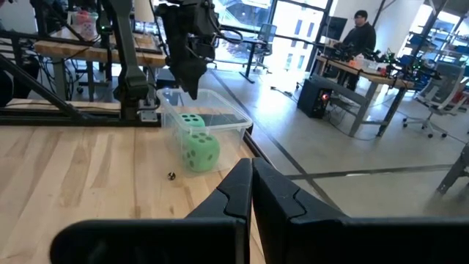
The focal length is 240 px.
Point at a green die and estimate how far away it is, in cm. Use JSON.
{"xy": [201, 145], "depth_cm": 55.8}
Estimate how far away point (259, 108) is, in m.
3.491
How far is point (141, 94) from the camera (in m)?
0.716
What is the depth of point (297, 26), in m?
4.746
